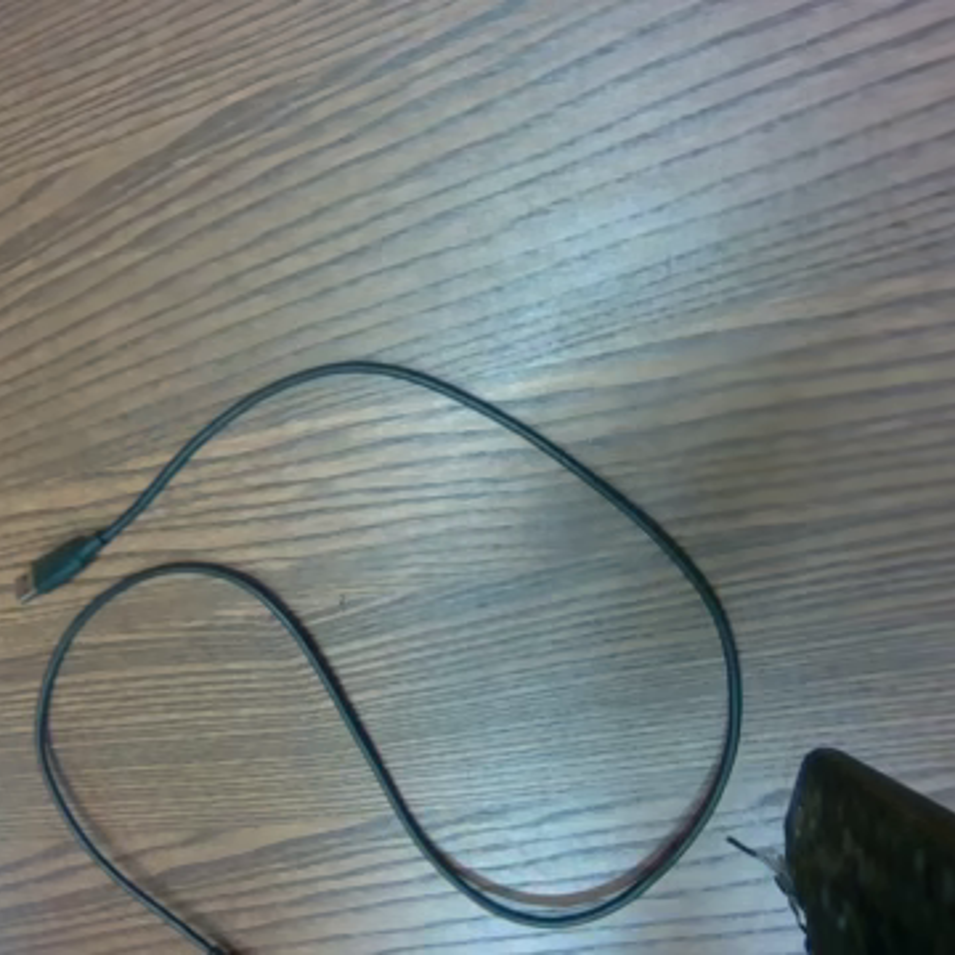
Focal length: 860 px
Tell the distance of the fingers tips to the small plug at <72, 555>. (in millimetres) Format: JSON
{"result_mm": 303}
